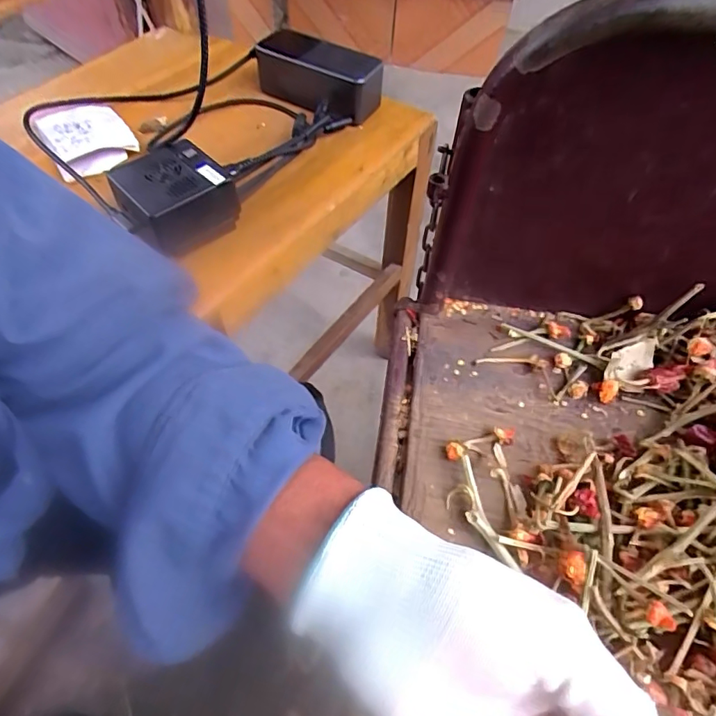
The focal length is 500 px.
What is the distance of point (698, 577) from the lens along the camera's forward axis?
0.271 meters

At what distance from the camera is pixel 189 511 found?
22.9 centimetres

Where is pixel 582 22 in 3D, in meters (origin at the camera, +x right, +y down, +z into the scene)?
(0.097, -0.144, 0.217)

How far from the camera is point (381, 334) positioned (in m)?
0.803

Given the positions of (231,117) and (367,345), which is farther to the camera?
(367,345)

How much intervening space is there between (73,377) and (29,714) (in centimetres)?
56.1

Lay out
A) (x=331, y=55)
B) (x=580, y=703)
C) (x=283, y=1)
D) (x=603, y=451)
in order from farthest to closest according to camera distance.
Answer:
1. (x=283, y=1)
2. (x=331, y=55)
3. (x=603, y=451)
4. (x=580, y=703)

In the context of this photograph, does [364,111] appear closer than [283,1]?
Yes

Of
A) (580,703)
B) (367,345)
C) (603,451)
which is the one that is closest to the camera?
(580,703)

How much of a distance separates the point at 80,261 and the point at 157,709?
559 millimetres

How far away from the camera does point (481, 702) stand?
175 mm

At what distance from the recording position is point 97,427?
9.98 inches

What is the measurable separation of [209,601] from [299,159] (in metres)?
0.398

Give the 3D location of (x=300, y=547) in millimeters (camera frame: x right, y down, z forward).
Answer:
(-24, 78, 209)

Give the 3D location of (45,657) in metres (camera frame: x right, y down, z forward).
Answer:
(-0.367, 0.351, 0.593)

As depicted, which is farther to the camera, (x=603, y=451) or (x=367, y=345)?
(x=367, y=345)

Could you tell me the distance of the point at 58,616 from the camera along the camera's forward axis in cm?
59.6

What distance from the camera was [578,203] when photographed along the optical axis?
317mm

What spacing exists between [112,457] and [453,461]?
0.653 feet

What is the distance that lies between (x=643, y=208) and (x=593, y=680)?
0.266 metres

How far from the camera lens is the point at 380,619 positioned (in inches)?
7.25

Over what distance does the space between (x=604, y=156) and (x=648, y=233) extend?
0.076m

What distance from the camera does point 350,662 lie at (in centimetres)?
18.8
